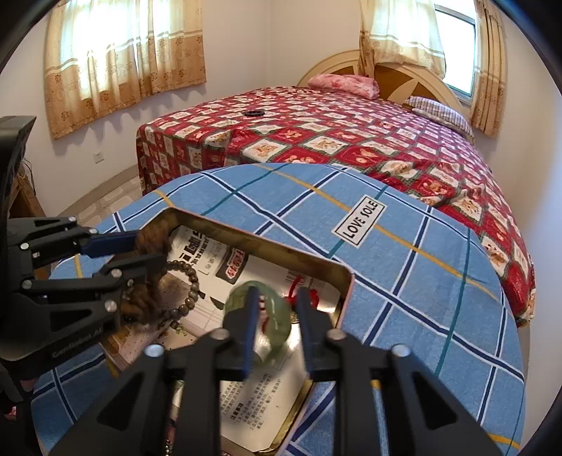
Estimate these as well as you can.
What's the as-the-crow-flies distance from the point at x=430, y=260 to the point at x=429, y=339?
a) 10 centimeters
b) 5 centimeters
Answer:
a
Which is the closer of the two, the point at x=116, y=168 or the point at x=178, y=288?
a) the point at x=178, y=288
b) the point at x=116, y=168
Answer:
a
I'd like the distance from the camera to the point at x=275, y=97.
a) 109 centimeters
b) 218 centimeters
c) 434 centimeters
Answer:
a
